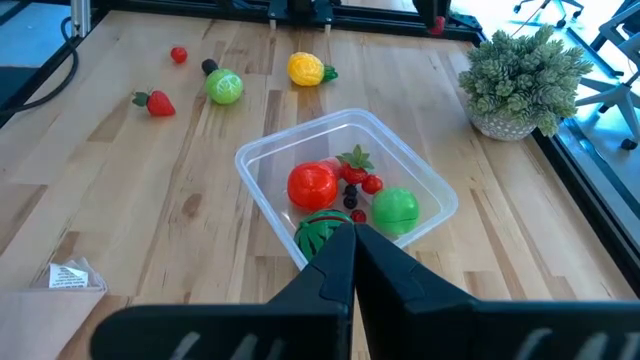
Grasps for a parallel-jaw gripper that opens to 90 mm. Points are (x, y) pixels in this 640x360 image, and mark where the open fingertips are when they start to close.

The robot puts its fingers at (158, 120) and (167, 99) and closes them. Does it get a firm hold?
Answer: Yes

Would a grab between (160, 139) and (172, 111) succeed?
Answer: No

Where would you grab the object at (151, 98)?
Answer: [[135, 118], [175, 101]]

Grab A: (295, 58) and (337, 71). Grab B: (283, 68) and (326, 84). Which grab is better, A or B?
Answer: B

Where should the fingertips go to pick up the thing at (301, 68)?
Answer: [[284, 72], [339, 78]]

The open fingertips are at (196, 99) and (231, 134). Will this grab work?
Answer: No

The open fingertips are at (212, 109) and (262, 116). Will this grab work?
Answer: No

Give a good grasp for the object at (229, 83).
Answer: [[200, 97], [250, 94]]

